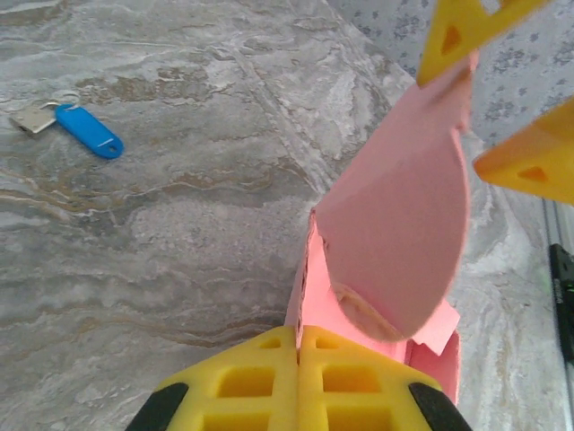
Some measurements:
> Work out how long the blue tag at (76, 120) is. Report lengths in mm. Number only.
50
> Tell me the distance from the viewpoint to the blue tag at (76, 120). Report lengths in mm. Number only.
235
